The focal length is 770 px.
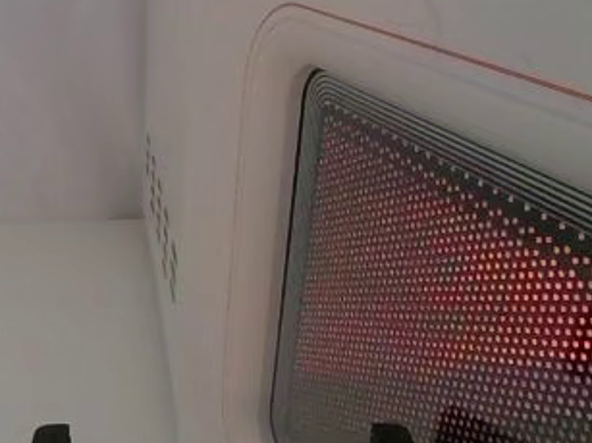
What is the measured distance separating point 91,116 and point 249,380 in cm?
30.4

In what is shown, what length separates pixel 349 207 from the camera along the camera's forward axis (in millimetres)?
201

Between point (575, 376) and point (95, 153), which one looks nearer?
point (575, 376)

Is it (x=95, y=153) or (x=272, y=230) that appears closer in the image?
(x=272, y=230)

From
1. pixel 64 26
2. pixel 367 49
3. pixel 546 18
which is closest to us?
pixel 546 18

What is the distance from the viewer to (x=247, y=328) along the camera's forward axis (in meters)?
0.28

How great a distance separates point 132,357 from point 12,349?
6.6 centimetres

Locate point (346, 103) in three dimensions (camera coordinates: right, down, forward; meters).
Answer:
(0.012, -0.030, 0.199)

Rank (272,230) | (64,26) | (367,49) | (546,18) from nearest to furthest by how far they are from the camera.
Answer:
(546,18) → (367,49) → (272,230) → (64,26)

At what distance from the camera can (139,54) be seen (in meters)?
0.52

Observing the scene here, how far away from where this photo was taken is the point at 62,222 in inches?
21.48

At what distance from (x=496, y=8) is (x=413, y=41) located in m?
0.03

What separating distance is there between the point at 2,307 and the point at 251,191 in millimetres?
256

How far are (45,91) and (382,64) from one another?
0.40 meters

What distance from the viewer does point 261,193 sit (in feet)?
0.82

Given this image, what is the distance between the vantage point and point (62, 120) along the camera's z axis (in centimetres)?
52.3

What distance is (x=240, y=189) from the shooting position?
256 millimetres

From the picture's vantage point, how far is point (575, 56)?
11.8 centimetres

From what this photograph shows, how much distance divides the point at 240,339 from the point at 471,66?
0.16 meters

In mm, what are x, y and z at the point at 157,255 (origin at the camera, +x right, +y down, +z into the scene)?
(-85, 21, 463)

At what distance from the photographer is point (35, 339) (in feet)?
1.37

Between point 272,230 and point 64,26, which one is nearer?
point 272,230

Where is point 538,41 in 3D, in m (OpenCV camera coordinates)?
(0.037, -0.028, 0.124)
